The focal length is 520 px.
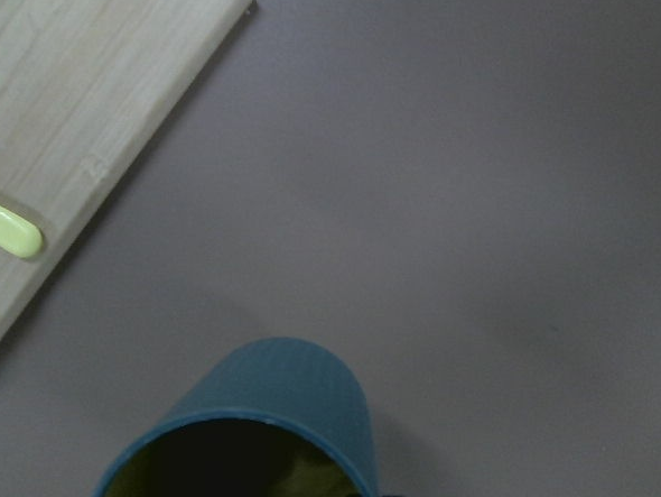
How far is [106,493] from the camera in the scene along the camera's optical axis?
0.153 m

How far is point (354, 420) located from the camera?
177mm

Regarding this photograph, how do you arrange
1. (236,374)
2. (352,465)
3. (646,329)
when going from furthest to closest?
1. (646,329)
2. (236,374)
3. (352,465)

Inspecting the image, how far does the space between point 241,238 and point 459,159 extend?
0.469ft

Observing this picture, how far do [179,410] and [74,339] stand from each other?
218 millimetres

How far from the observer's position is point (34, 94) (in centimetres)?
31.7

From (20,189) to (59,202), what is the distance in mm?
27

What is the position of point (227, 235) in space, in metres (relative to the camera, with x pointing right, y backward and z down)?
(-0.065, -0.328, -0.009)

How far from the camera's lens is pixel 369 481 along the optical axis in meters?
0.145

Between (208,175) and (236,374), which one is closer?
(236,374)

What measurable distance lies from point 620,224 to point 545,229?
0.043 meters

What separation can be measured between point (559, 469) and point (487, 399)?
60 millimetres

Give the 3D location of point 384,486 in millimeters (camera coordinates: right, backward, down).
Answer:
(34, -326, 149)

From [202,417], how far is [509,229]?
22.4cm

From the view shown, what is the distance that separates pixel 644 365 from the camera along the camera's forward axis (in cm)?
30.7

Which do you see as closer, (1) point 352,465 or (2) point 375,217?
(1) point 352,465

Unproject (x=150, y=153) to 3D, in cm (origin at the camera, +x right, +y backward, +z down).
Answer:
(-11.4, -33.0, -6.1)

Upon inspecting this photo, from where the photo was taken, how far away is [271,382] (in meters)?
0.175

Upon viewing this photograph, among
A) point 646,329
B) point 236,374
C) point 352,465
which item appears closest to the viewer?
point 352,465

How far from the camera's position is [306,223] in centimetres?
32.2

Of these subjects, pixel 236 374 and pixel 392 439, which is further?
pixel 392 439

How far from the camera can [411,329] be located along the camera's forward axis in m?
0.319

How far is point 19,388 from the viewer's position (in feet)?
1.137
